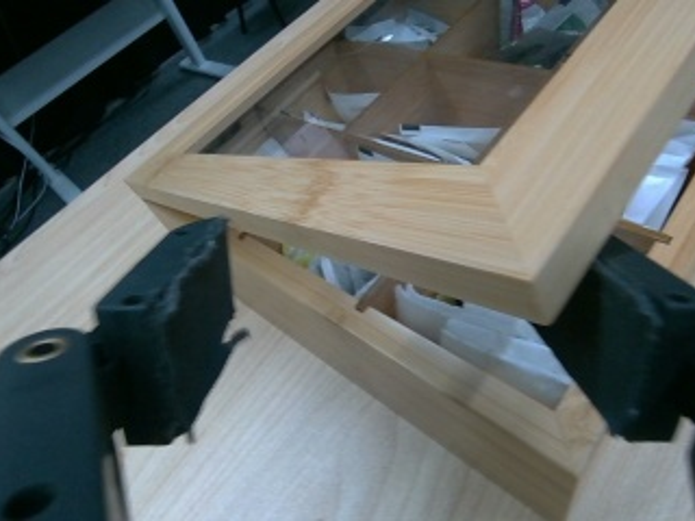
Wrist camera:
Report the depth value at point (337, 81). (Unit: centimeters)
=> 29.8 centimetres
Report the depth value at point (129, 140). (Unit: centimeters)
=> 186.3 centimetres
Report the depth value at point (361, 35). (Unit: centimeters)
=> 29.7 centimetres
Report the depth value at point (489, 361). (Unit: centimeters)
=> 13.9 centimetres
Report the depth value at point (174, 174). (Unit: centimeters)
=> 21.9 centimetres
